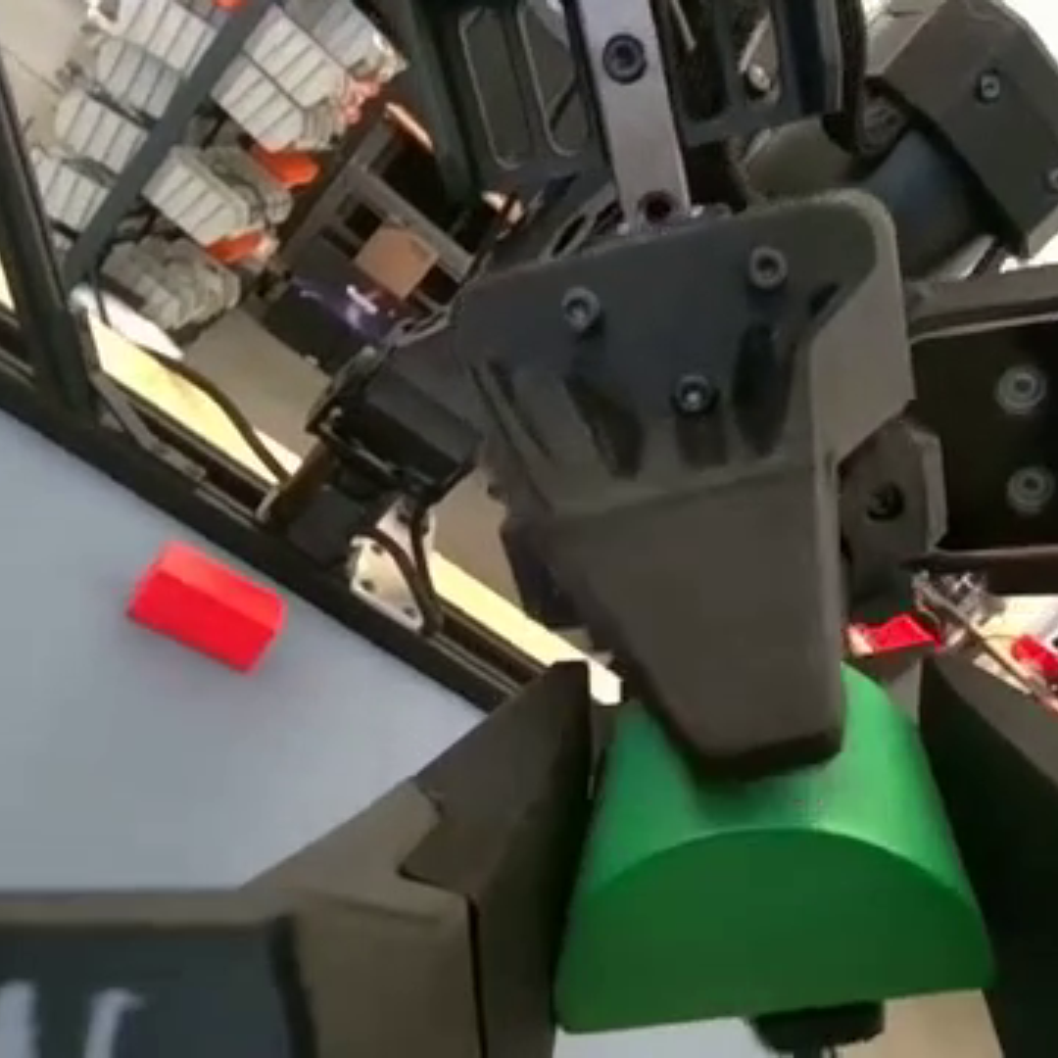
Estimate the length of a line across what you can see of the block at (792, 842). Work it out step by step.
Real span ~ 3.2 cm
Edge pixels: (580, 871), (947, 822)
Span in pixels = sqrt((947 - 580)**2 + (871 - 822)**2) = 370 px
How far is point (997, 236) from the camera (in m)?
0.21
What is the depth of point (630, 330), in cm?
12.0
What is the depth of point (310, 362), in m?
3.15
